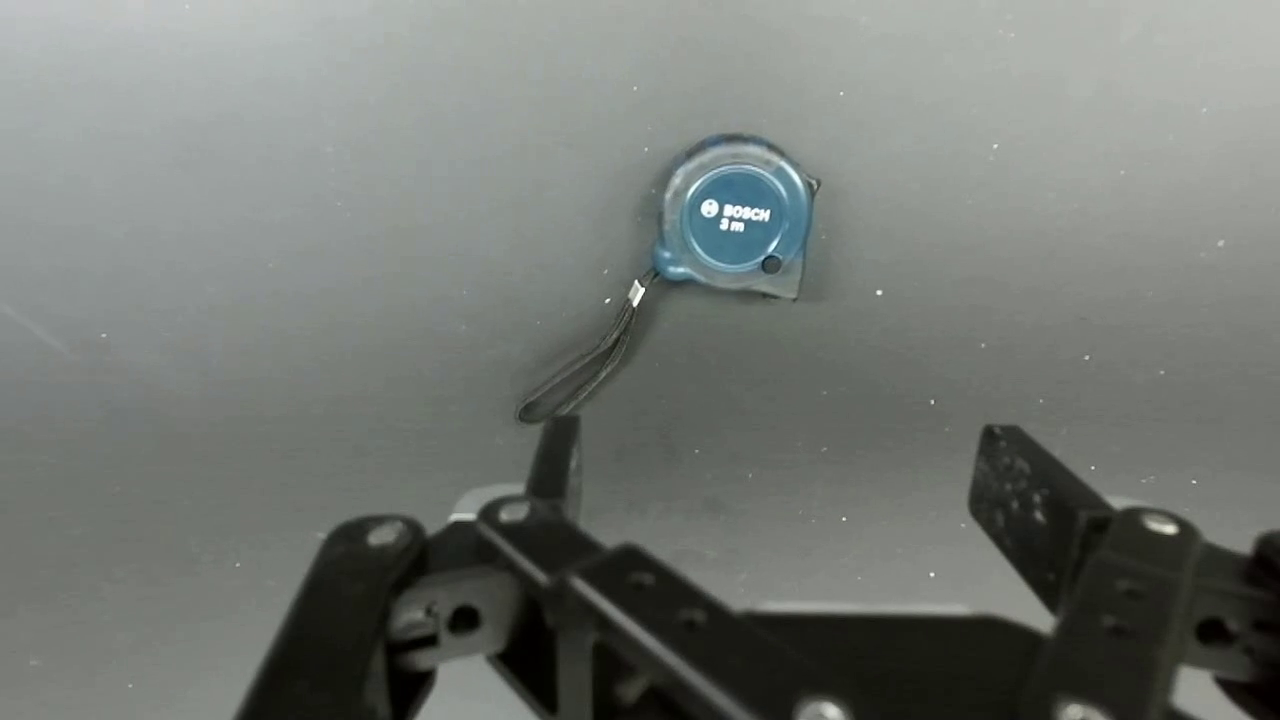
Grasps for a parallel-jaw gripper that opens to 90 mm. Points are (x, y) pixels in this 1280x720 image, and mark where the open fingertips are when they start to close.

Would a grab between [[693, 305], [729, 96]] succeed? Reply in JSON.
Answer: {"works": true}

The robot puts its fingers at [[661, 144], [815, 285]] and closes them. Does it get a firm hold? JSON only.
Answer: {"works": true}

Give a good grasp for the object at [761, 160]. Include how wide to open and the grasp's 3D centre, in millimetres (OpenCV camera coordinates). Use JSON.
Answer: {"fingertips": [[636, 194], [827, 222]], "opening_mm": 81, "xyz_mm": [36, -65, 308]}

